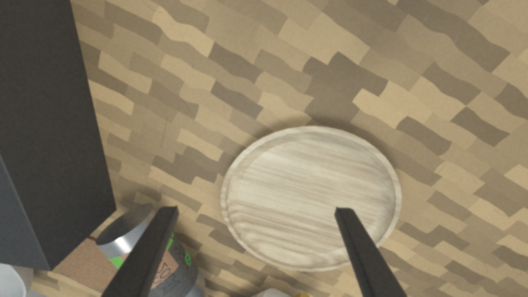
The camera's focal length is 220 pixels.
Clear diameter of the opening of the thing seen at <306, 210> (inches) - 5.9 inches
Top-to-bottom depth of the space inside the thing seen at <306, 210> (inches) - 0.3 inches
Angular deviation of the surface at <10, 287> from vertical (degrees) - 42°
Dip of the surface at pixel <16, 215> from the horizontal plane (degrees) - 0°
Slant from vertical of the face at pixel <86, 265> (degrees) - 90°
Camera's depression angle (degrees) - 66°
